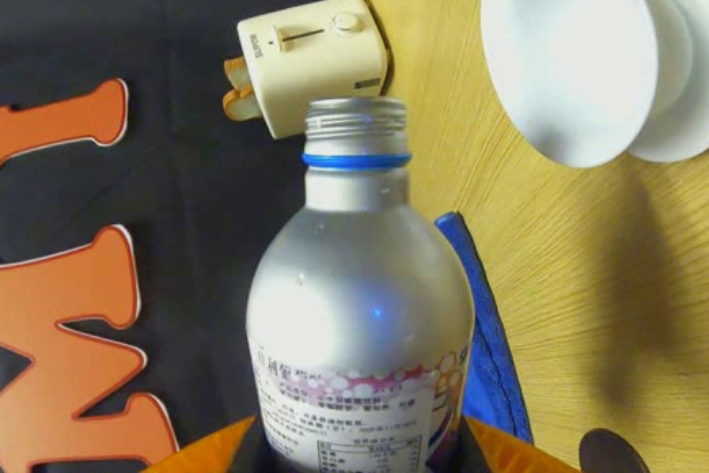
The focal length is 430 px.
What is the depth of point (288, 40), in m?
0.393
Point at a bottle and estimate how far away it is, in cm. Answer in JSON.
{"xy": [360, 294], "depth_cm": 9.1}
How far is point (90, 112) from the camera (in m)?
0.500
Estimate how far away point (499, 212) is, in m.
0.309
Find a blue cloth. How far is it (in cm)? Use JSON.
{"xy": [493, 403], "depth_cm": 35.1}
